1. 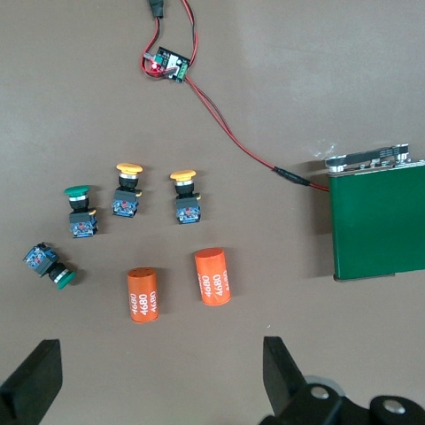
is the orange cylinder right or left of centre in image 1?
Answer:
Left
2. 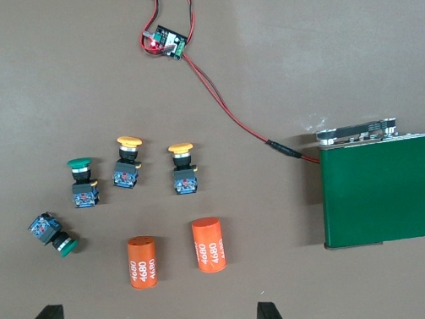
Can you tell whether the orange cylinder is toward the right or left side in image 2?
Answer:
Left
